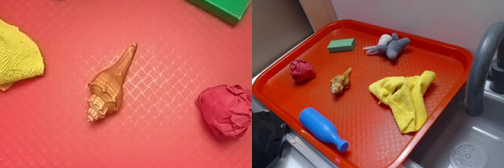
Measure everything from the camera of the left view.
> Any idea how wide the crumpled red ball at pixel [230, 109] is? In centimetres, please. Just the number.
5.2
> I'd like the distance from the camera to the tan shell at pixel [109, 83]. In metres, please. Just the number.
0.294
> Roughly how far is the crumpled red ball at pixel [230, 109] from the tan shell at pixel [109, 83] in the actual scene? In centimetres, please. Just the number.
11.2
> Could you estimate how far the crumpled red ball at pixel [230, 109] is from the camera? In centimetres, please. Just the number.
27.7
